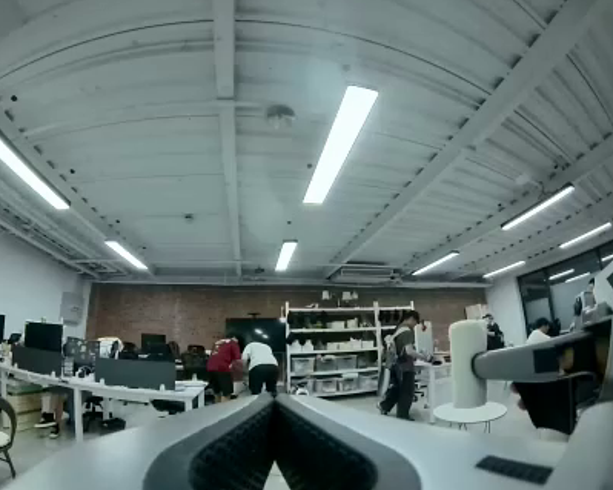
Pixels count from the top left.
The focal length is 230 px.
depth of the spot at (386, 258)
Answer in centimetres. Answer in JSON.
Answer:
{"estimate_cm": 431.4}
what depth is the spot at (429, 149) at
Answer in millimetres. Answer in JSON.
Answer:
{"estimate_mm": 2106}
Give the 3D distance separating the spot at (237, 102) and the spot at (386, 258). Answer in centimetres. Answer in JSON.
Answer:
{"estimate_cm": 371.1}
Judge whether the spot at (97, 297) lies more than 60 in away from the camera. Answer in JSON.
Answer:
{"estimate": true}
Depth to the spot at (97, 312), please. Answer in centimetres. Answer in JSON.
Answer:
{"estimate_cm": 326.6}
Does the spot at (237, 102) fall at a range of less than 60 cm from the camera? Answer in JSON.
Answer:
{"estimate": false}
